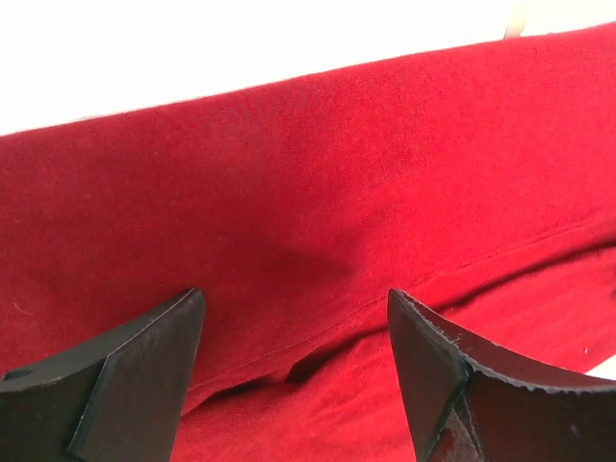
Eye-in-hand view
Prompt: what is distance of the spot at (324, 171) to the camera
I need it in millimetres. Number only.
Response: 141

Prompt: Has the spot at (237, 103) got more than 300 millimetres of space between it and the camera? Write 1 for yes and 0 for no.
Response: 0

Prompt: depth of the spot at (466, 235)
I need it in millimetres. Number only.
Response: 184

